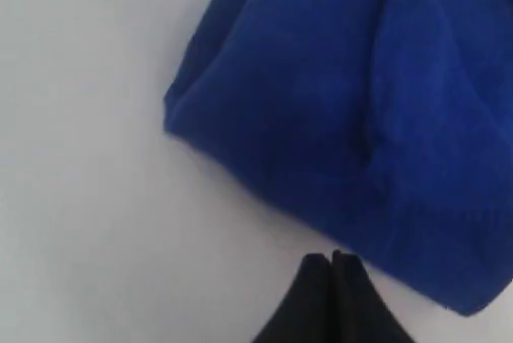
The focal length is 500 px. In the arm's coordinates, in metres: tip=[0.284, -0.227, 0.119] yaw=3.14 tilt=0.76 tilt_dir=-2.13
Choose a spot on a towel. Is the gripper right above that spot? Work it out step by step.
Towel: at (356, 109)
Spot straight below the gripper: (215, 292)
Offset right in the picture ≈ 0.057 m
Offset up in the picture ≈ 0.083 m
Picture right, in the arm's axes = (cos(yaw), sin(yaw)) = (cos(3.14), sin(3.14)) = (-1.000, 0.002)
Picture up, in the arm's axes = (-sin(yaw), cos(yaw)) = (-0.002, -1.000)
Move = offset right × picture right + offset up × picture up = 0.057 × (-1.000, 0.002) + 0.083 × (-0.002, -1.000) = (-0.057, -0.083) m
New position = tip + move = (0.284, -0.227) + (-0.057, -0.083) = (0.227, -0.310) m
Length of the move = √((-0.057)² + (-0.083)²) = 0.101 m
Lined up (within 0.02 m)? 0.101 ≥ 0.02, so no
